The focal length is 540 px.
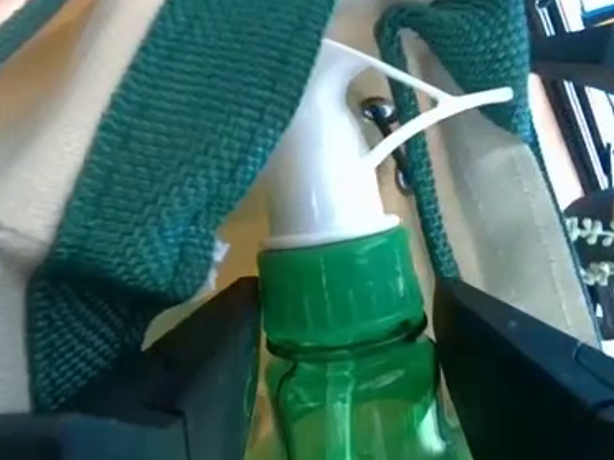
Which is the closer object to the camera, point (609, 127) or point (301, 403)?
point (301, 403)

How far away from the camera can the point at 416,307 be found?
0.098 m

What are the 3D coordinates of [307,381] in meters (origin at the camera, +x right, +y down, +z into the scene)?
(0.000, 0.026, 0.094)

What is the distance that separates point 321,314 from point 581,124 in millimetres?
582

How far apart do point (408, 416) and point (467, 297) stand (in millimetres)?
23

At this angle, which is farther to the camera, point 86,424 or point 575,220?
point 575,220

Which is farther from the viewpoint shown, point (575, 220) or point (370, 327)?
point (575, 220)

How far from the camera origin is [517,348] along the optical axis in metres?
0.074

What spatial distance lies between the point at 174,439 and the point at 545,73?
0.259 m

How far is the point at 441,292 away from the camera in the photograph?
0.100 m

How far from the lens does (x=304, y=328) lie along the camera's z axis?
3.69 inches

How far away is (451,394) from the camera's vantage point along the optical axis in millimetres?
97

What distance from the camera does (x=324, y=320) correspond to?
93 millimetres

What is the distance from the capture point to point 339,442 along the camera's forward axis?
0.301ft

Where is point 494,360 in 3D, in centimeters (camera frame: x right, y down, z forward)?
(2.8, 1.9, 8.0)

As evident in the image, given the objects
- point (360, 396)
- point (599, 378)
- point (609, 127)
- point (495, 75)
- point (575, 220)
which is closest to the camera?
point (599, 378)

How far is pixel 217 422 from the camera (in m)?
0.072

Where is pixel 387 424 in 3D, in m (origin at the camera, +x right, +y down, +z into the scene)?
(0.014, 0.033, 0.093)

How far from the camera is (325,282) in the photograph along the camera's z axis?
0.306 feet

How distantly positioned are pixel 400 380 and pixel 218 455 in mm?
35

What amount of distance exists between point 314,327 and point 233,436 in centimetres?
2.2

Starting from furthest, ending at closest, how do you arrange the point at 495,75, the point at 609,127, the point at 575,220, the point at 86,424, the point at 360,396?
1. the point at 609,127
2. the point at 575,220
3. the point at 495,75
4. the point at 360,396
5. the point at 86,424

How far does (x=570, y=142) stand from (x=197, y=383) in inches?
24.03
